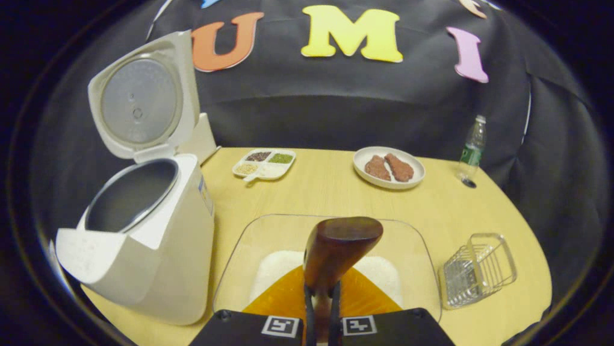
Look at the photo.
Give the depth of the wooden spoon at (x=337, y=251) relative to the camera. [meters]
I'd say 0.073 metres.
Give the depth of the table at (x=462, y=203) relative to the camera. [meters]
I'd say 0.364 metres.
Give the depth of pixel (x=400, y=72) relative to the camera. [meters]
I'd say 0.541 metres.
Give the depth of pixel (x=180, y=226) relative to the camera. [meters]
I'd say 0.180 metres.
